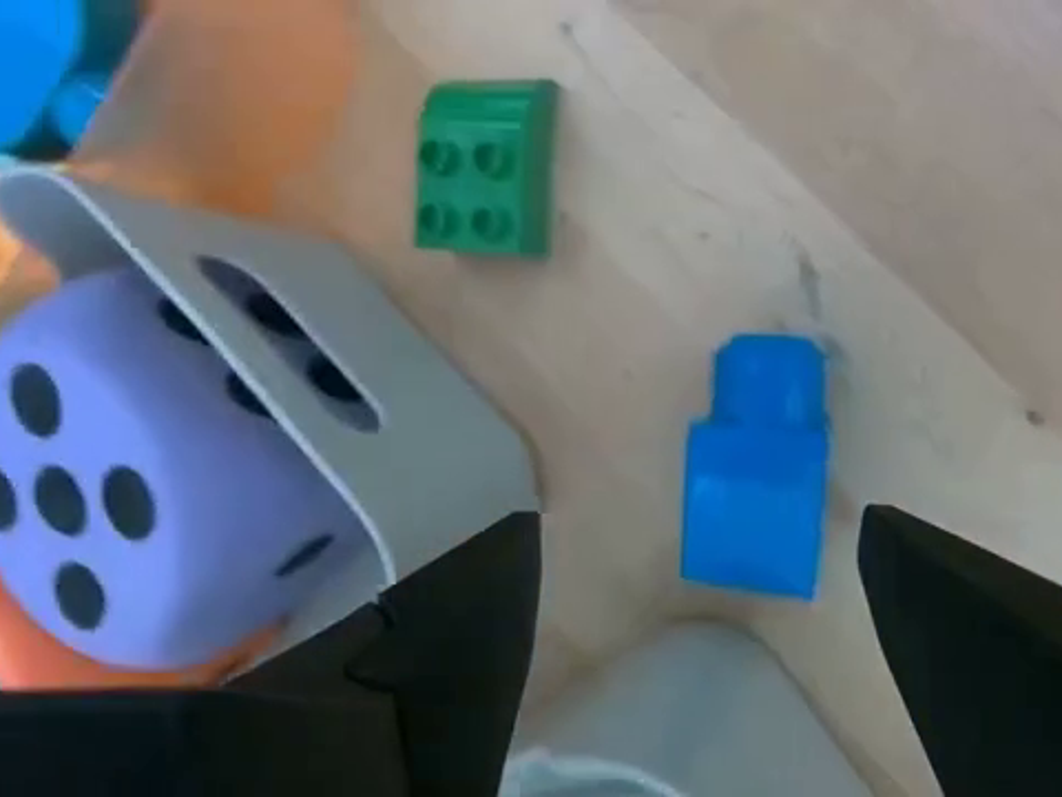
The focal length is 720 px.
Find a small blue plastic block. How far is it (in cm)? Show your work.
Position in the image: (755, 450)
Edge pixels: (747, 590), (766, 334)
Apparent span = √((766 - 747)² + (590 - 334)²) = 257 px
Physical span ≈ 5.8 cm
Distance from the camera = focal length · physical span / apparent span = 720 · 5.8 / 257 = 16.2 cm
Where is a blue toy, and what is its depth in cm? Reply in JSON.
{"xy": [18, 56], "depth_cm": 20.5}
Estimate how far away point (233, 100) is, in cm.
21.2
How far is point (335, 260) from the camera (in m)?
0.21
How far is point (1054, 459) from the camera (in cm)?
16.7
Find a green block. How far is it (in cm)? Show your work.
Position in the image: (485, 120)
Edge pixels: (482, 254), (489, 81)
Apparent span = √((489 - 482)² + (254 - 81)²) = 173 px
Physical span ≈ 4.5 cm
Distance from the camera = focal length · physical span / apparent span = 720 · 4.5 / 173 = 18.7 cm
